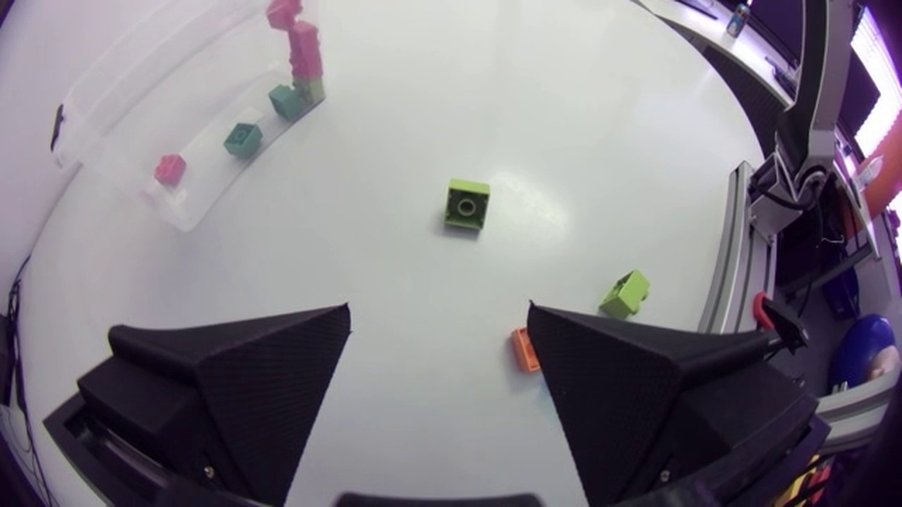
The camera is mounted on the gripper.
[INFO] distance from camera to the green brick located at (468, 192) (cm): 24
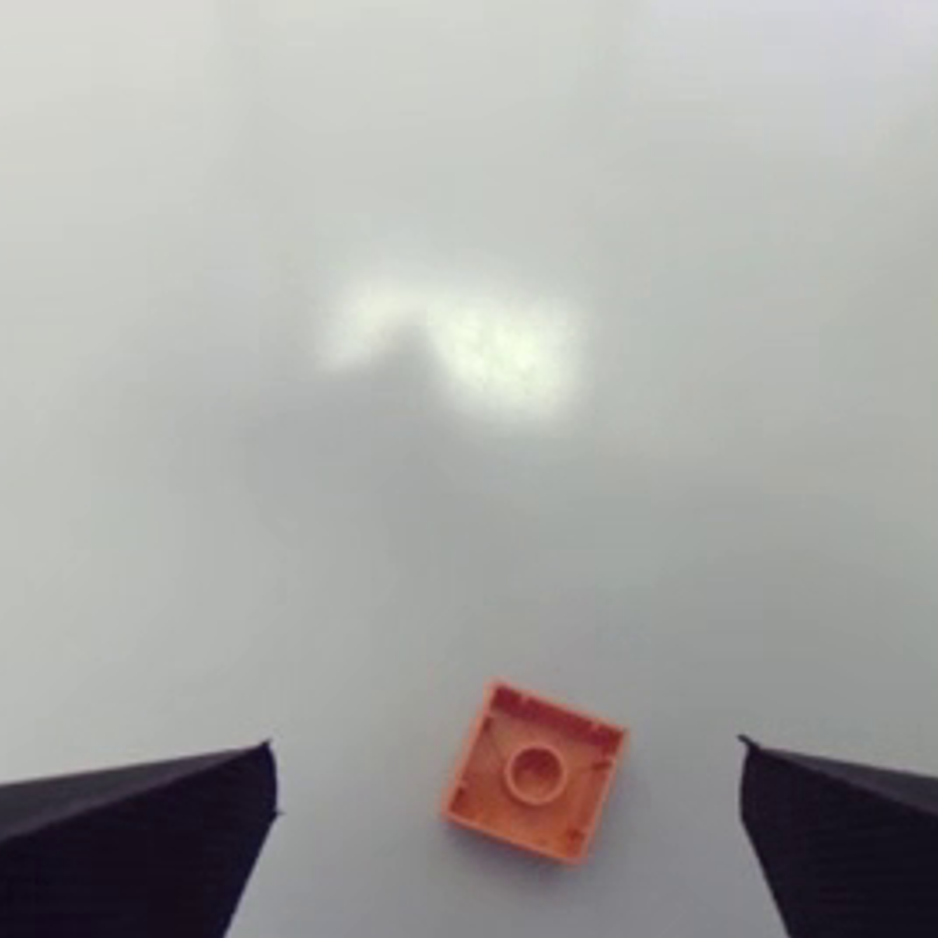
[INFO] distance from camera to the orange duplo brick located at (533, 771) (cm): 17
